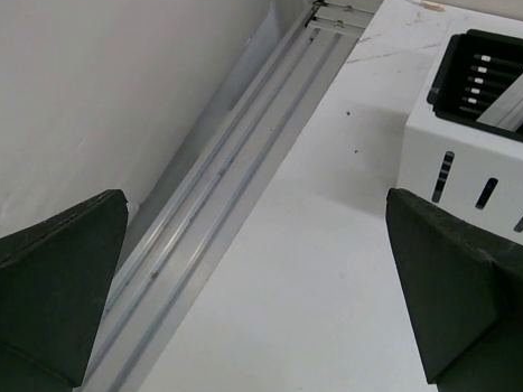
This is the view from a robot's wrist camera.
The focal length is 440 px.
What's the approach-axis offset to the white caddy seen at (491, 184) from the fingertips? (in mm) Digits only.
85
how much left or right till im lined up with the white caddy seen at (491, 184)
(in mm) Digits only. Positive means right.
+155
